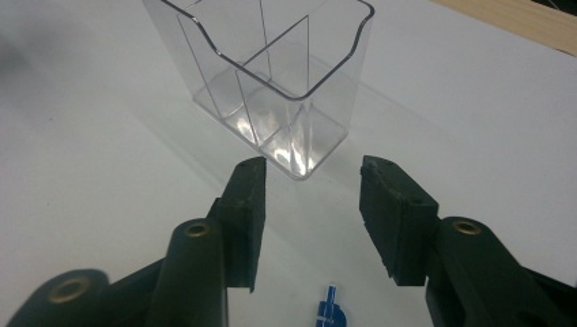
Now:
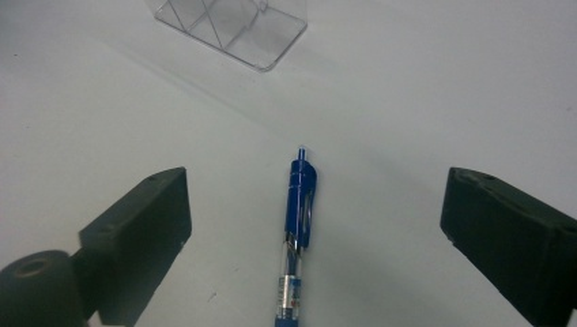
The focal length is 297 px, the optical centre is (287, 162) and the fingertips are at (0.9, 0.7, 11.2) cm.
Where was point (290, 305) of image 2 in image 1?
out of view
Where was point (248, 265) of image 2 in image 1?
out of view
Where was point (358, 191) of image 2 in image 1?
out of view
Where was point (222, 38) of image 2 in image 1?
[258, 134]
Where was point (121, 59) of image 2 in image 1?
[152, 140]
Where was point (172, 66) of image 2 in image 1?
[203, 157]
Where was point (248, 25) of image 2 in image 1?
[288, 123]
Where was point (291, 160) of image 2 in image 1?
[320, 297]
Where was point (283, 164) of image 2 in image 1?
[310, 297]
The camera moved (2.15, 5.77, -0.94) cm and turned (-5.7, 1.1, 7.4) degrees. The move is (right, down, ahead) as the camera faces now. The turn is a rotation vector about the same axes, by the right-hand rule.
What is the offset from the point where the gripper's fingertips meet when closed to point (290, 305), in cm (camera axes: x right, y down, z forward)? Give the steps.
Match in image 1: out of view, so can't triangulate
Depth by eye ≈ 15.3 cm
Right of the camera = (x - centre x) × depth / focal length = (290 - 287) × 15.3 / 297 = 0.2 cm
Down from the camera = (y - centre y) × depth / focal length = (305 - 162) × 15.3 / 297 = 7.4 cm
Offset = (right, down, depth) - fingertips = (0.2, 7.4, 15.3) - (0.9, 0.7, 11.2) = (-0.7, 6.7, 4.1) cm
Is that point where the fingertips would close? no
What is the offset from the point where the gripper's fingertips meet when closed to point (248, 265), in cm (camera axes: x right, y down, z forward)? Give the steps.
Match in image 1: out of view, so can't triangulate
Depth by eye ≈ 16.5 cm
Right of the camera = (x - centre x) × depth / focal length = (248 - 287) × 16.5 / 297 = -2.2 cm
Down from the camera = (y - centre y) × depth / focal length = (265 - 162) × 16.5 / 297 = 5.7 cm
Offset = (right, down, depth) - fingertips = (-2.2, 5.7, 16.5) - (0.9, 0.7, 11.2) = (-3.1, 5.0, 5.3) cm
Is that point where the fingertips would close? no
